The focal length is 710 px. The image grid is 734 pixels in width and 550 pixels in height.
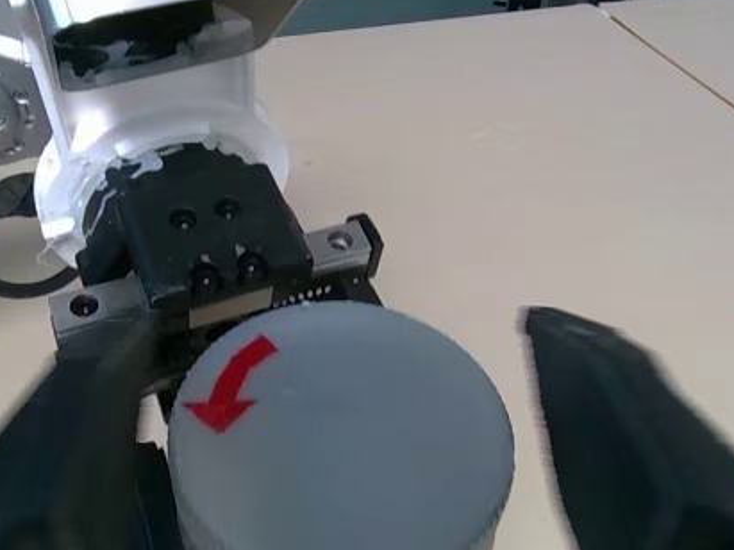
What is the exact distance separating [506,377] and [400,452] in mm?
289

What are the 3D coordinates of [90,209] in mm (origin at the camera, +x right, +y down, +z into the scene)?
(-72, -17, 180)

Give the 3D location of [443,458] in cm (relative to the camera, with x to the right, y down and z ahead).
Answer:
(1.1, 2.7, 10.7)

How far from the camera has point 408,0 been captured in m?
1.468

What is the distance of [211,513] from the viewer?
99 mm

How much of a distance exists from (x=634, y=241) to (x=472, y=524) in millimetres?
414

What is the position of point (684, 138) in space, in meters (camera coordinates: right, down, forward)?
(0.243, -0.105, 0.582)

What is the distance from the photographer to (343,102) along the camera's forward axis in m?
0.601

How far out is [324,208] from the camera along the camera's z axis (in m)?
0.489

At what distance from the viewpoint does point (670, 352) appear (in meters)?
0.409

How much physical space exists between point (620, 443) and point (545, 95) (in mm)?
565

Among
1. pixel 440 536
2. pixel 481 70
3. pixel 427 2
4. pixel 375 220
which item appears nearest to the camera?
pixel 440 536

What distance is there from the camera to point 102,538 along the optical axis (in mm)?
89

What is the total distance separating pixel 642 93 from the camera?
634mm

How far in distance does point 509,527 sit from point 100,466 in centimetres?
26.5

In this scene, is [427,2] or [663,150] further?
[427,2]

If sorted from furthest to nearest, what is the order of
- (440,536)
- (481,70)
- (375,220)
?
(481,70)
(375,220)
(440,536)

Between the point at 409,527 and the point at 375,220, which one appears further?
the point at 375,220

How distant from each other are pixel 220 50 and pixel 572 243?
0.356 meters

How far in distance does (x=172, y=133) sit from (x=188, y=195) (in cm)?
2.1

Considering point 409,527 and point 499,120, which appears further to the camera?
point 499,120

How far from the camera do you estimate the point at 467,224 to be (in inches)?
19.11

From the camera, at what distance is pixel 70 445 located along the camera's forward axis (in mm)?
85
